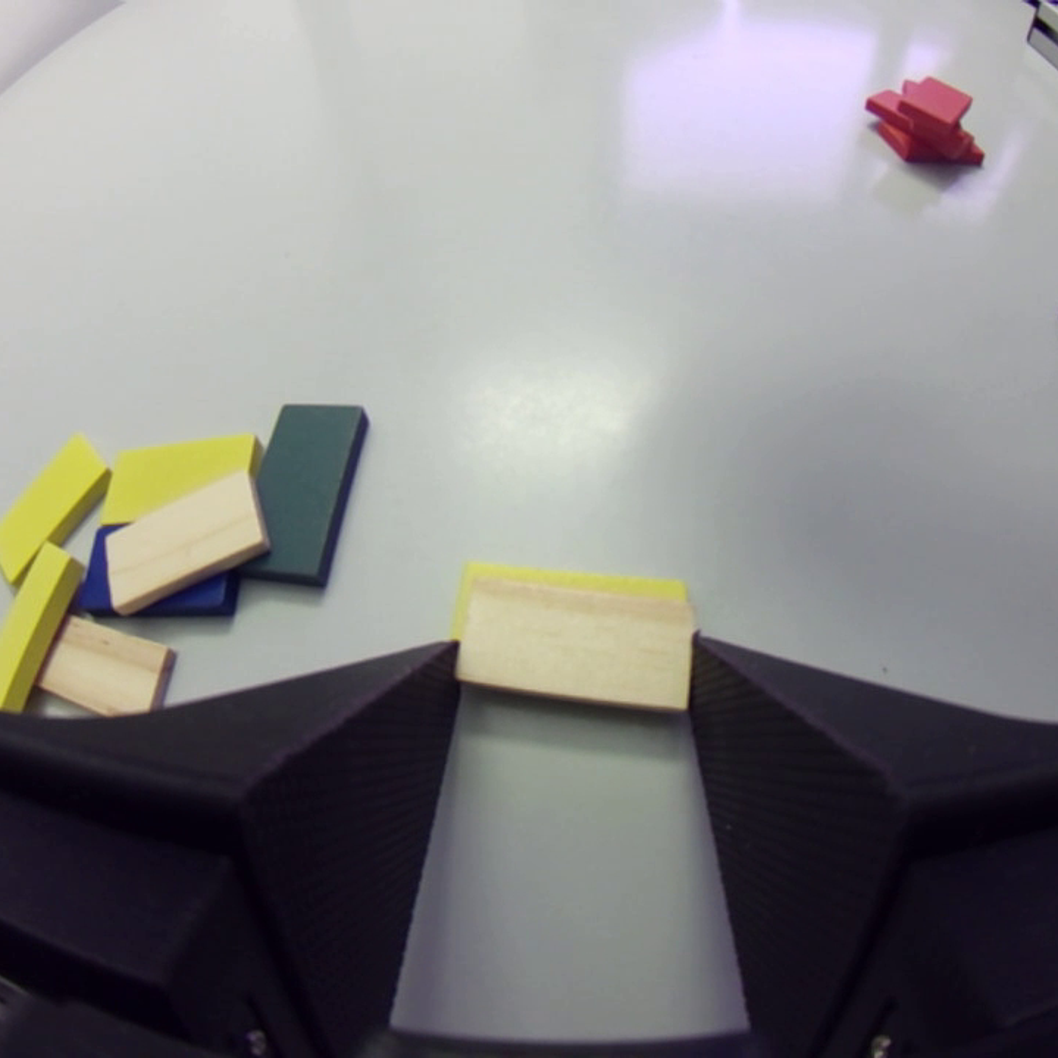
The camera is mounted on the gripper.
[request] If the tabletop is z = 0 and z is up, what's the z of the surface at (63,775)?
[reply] About 0.07 m
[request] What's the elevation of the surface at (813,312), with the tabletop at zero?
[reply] About 0.00 m
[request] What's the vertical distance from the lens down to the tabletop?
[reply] About 0.12 m
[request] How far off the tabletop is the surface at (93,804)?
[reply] About 0.07 m
